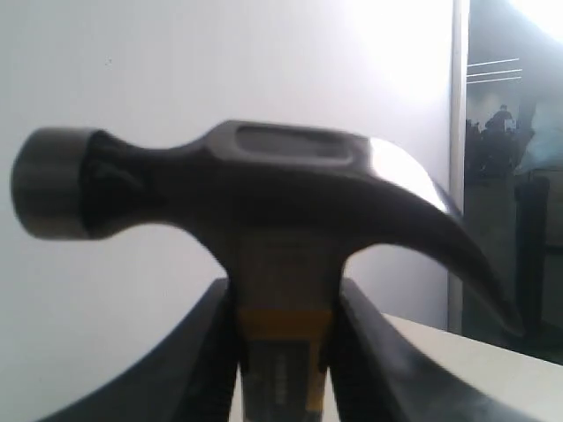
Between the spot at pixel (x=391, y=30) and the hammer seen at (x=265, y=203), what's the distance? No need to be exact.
around 1160mm
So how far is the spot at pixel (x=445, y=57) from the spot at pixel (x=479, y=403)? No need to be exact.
around 1432mm
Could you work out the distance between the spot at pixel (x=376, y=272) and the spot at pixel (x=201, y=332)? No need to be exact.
around 1076mm
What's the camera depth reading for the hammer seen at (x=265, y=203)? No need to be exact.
around 75mm
